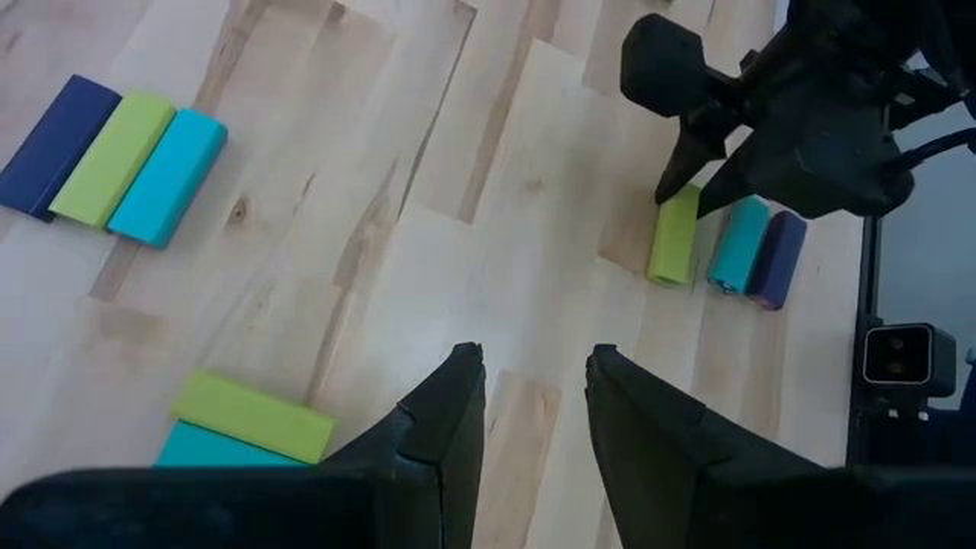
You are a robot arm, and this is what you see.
Give the distance from the end effector fingertips to the yellow-green block at 107,170. No need to be exact. Write numbers in words. -> Ten inches
Give the distance from the end effector fingertips to the cyan block at 171,177. No need to be exact. Write numbers in words. -> Ten inches
